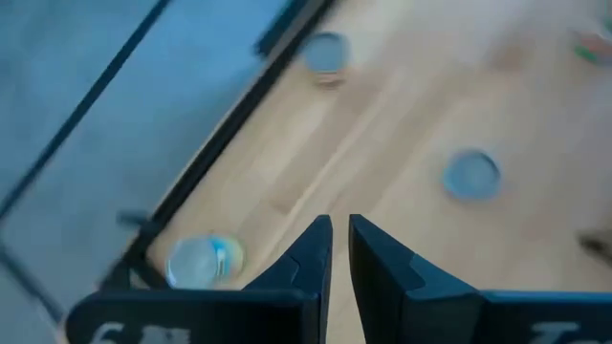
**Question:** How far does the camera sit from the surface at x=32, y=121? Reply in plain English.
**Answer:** The distance from the camera to the surface at x=32, y=121 is 158 cm.

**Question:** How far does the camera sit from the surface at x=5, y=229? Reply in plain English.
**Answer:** The distance from the camera to the surface at x=5, y=229 is 149 cm.

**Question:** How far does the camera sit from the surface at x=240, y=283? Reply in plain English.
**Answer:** The distance from the camera to the surface at x=240, y=283 is 46 cm.

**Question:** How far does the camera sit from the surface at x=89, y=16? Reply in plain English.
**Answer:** The distance from the camera to the surface at x=89, y=16 is 165 cm.

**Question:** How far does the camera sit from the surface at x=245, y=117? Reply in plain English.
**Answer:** The distance from the camera to the surface at x=245, y=117 is 49 cm.

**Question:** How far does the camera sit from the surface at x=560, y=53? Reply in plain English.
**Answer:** The distance from the camera to the surface at x=560, y=53 is 44 cm.

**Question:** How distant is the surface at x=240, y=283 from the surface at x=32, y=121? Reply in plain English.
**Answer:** The vector from the surface at x=32, y=121 to the surface at x=240, y=283 has a length of 179 cm.

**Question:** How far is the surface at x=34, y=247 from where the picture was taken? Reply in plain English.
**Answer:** The camera is separated from the surface at x=34, y=247 by 144 cm.

